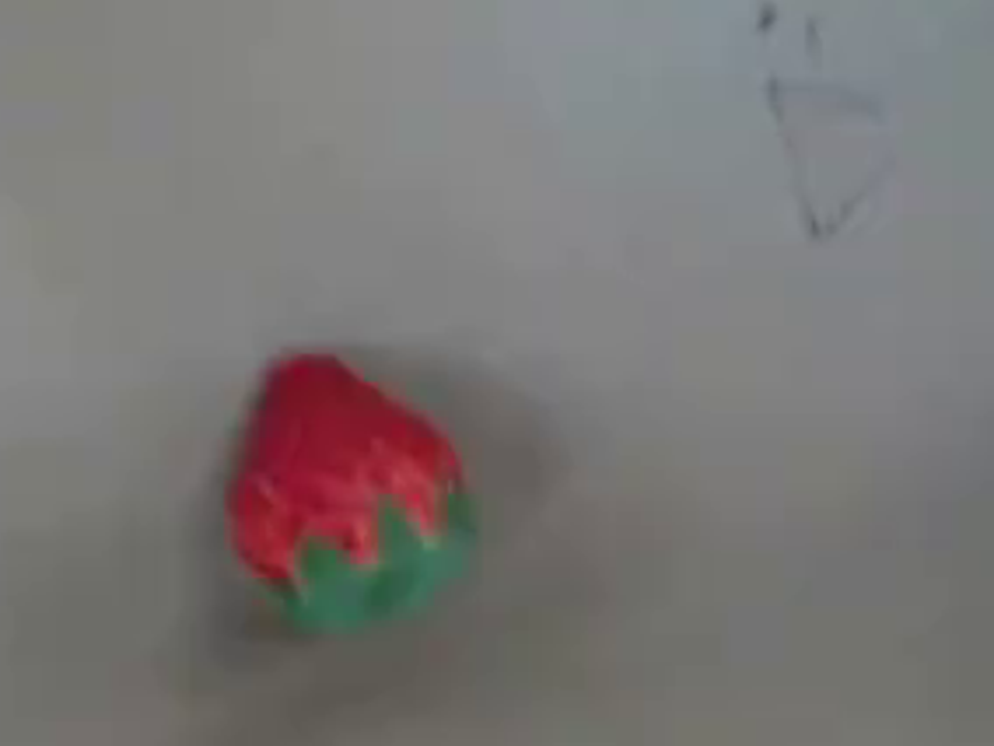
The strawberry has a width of 33 millimeters.
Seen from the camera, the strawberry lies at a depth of 170 millimeters.
